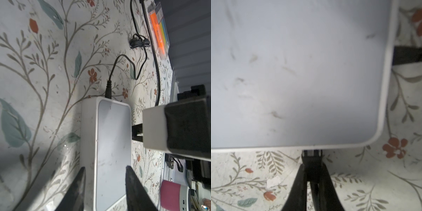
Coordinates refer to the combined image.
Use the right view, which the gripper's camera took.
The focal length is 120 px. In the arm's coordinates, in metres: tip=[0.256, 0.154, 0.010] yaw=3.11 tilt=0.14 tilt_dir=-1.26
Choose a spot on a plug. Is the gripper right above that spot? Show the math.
Plug: pixel (415, 55)
Going straight down, the gripper lands at: (312, 167)
Gap right in the picture ≈ 0.055 m
Gap up in the picture ≈ 0.080 m
Picture right, in the arm's axes = (cos(yaw), sin(yaw)) = (cos(3.11), sin(3.11)) = (-1.000, 0.032)
Picture up, in the arm's axes = (-sin(yaw), cos(yaw)) = (-0.032, -1.000)
Move = gap right * picture right + gap up * picture up = 0.055 * (-1.000, 0.032) + 0.080 * (-0.032, -1.000) = (-0.058, -0.078) m
Target = tip + move = (0.256, 0.154) + (-0.058, -0.078) = (0.198, 0.076) m
Distance to move = sqrt((-0.058)^2 + (-0.078)^2) = 0.097 m
Lined up (within 0.02 m)? 0.097 >= 0.02, so no
